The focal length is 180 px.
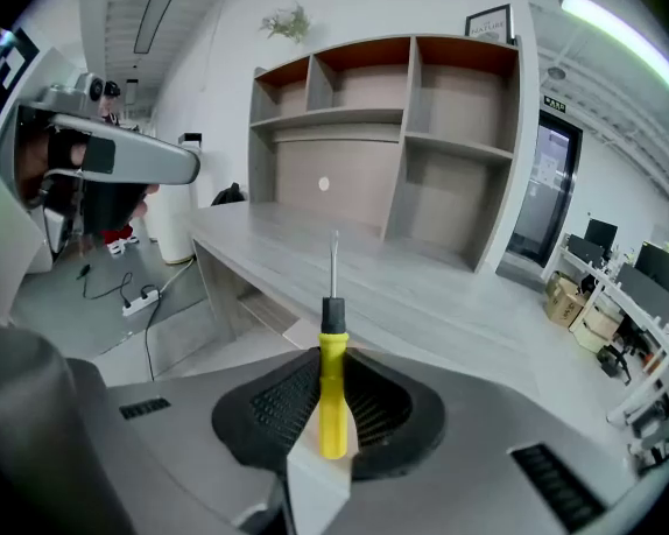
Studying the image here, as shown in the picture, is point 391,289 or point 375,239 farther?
point 375,239

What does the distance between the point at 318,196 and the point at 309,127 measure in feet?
0.920

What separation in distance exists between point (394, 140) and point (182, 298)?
1.152 m

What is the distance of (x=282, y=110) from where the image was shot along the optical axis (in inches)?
23.60

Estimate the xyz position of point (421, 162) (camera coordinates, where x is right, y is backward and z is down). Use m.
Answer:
(0.260, -0.443, -0.310)

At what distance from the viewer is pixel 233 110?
746 mm

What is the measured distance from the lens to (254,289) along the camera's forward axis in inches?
35.09

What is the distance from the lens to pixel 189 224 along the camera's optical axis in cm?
44.3

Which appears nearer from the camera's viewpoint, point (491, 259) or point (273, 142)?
point (491, 259)

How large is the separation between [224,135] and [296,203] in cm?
80.1

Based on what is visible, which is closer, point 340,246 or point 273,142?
point 340,246

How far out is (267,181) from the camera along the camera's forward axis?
746 millimetres

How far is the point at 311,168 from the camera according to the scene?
650mm

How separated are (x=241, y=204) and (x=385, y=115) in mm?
660

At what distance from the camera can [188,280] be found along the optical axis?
2.843ft

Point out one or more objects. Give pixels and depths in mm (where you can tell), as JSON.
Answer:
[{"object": "table", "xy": [434, 304], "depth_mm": 253}, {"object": "small plant", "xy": [287, 21]}, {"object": "screwdriver", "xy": [332, 394], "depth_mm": 104}]

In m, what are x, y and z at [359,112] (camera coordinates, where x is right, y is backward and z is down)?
(0.070, -0.380, -0.423)

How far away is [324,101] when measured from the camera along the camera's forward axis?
0.461 metres
